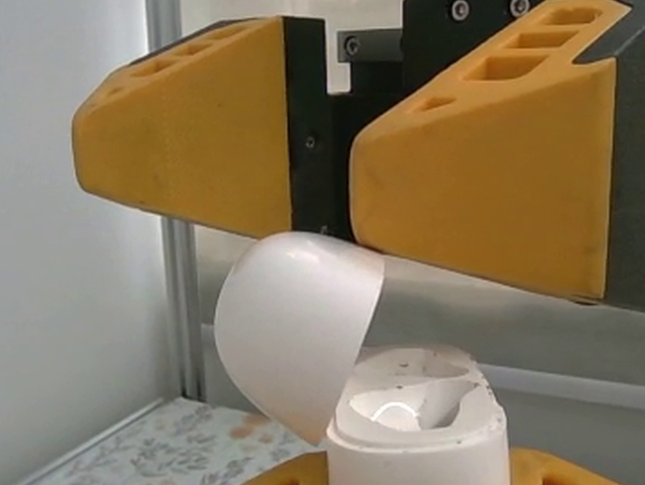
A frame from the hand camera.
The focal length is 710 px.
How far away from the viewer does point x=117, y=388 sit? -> Approximately 95.2 centimeters
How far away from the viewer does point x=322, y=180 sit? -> Approximately 19.4 centimeters
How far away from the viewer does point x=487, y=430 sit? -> Approximately 7.0 centimeters
